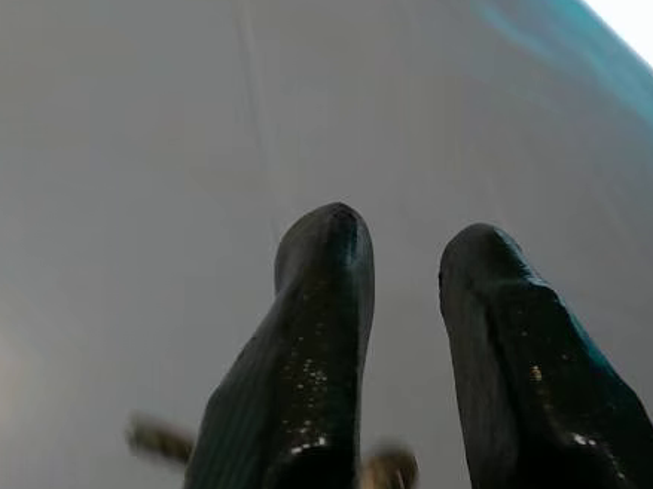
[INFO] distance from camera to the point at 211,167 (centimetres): 19.1
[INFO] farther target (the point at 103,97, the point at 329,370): point at 103,97
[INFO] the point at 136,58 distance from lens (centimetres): 20.3
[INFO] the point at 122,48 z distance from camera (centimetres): 20.2
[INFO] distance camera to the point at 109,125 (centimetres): 18.0
